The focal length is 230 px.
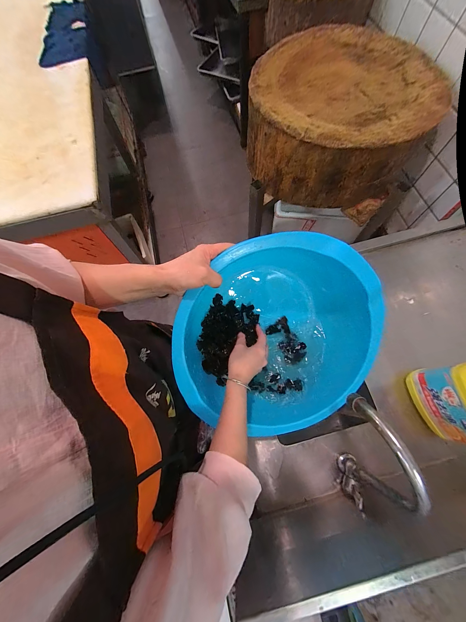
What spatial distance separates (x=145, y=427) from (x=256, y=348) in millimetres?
260

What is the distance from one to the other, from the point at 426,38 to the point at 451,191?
65.6 cm

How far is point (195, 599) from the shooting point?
0.205 metres

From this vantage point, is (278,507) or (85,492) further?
(278,507)

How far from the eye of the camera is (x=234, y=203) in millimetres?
1895

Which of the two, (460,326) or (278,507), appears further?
(460,326)

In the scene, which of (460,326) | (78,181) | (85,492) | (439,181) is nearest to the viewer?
(85,492)

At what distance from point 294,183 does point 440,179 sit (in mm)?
735

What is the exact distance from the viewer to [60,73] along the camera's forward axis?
1056 mm

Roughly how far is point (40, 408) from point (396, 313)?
31.42 inches

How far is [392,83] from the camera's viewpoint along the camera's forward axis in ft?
3.102

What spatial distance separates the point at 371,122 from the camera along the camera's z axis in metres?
0.864

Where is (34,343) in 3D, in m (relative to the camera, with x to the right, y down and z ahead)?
(-0.167, 0.027, 0.192)

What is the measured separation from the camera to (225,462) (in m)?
0.320

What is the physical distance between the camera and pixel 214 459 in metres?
0.326

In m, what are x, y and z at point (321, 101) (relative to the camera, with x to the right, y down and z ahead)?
(0.356, -0.839, 0.910)

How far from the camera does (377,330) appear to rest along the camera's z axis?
16.57 inches

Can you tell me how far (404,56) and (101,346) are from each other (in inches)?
63.12

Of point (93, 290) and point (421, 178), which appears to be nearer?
point (93, 290)

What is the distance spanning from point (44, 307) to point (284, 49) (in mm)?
1405

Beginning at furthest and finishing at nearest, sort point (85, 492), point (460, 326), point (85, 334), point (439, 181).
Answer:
point (439, 181) → point (460, 326) → point (85, 334) → point (85, 492)

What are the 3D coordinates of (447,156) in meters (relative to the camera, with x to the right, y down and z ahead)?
(0.976, -0.699, 1.031)

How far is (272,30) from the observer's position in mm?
1231
